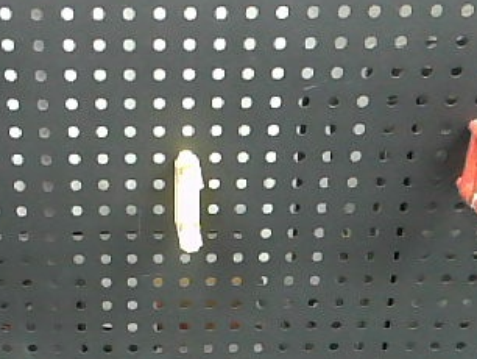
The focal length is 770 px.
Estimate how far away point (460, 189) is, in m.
0.43
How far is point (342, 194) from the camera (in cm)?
43.9
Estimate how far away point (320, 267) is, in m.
0.46
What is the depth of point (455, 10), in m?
0.40
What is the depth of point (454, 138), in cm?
42.8
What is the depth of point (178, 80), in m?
0.41
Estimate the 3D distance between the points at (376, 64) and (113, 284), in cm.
19.4
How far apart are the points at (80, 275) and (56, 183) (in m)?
0.06
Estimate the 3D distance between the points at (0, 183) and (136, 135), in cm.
8.1
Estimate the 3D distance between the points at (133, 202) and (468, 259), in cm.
20.5
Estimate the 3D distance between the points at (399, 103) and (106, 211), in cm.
17.3
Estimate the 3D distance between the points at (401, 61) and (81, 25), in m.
0.17
